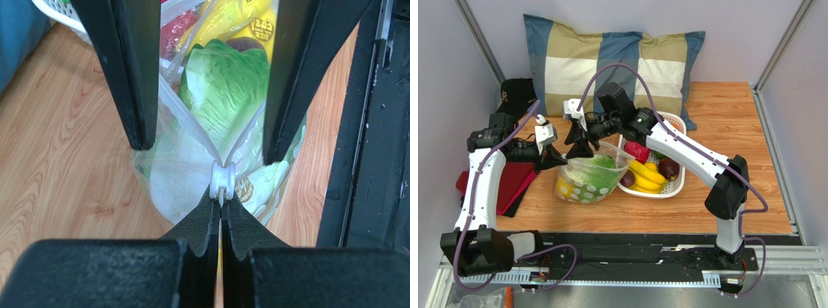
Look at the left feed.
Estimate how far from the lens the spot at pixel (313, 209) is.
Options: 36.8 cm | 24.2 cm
36.8 cm
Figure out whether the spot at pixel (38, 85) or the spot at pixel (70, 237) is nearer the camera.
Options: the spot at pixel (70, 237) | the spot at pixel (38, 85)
the spot at pixel (70, 237)
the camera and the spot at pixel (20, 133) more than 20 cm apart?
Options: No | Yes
Yes
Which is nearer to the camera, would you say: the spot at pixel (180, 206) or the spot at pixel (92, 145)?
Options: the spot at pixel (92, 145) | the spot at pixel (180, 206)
the spot at pixel (180, 206)
